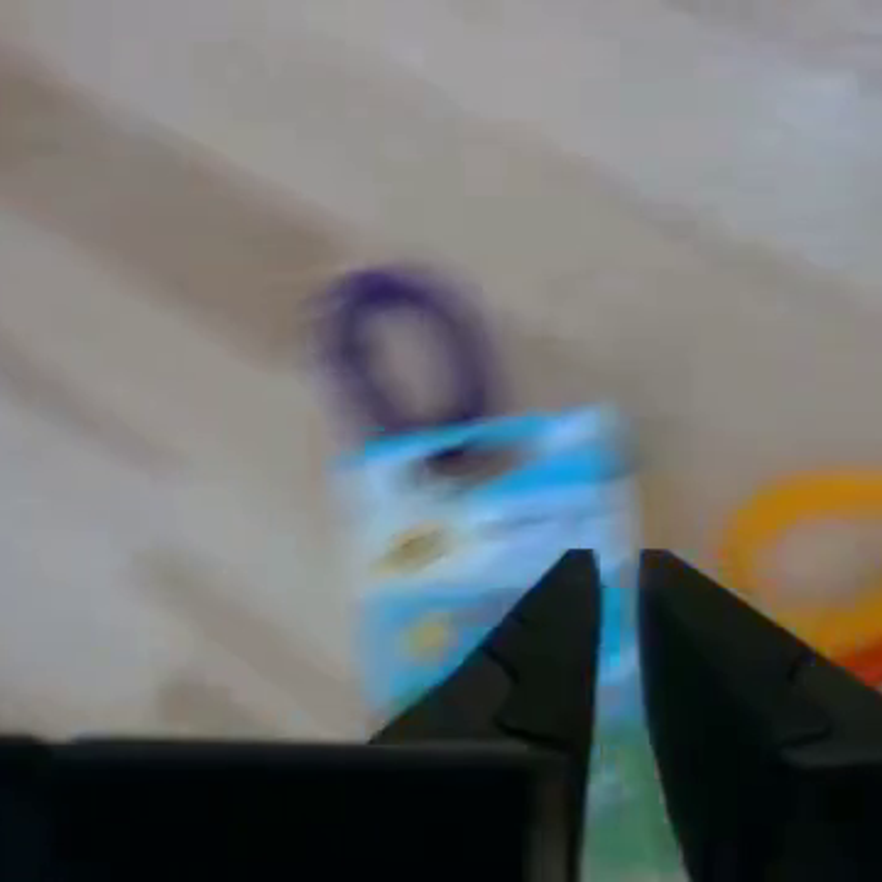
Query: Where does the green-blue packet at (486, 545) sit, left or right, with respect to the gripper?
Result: Left.
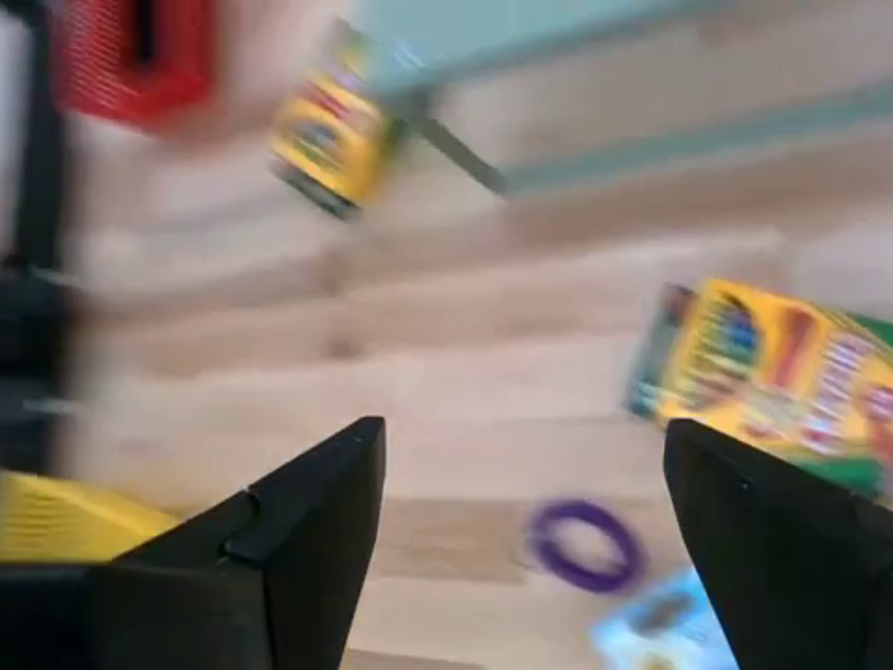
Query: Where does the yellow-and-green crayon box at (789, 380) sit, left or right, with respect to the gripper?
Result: Right.
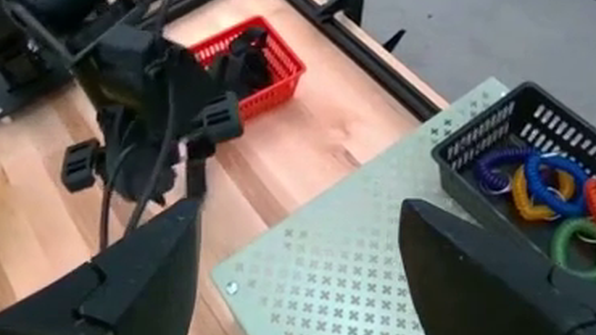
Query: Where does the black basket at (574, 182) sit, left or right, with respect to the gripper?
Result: Right.
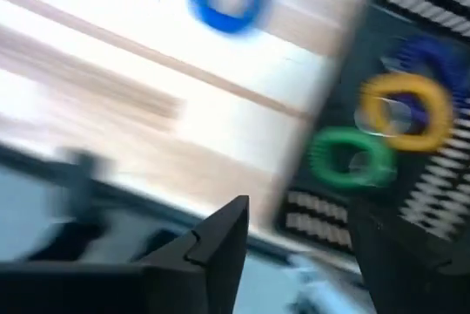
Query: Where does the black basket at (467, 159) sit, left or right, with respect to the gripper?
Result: Right.
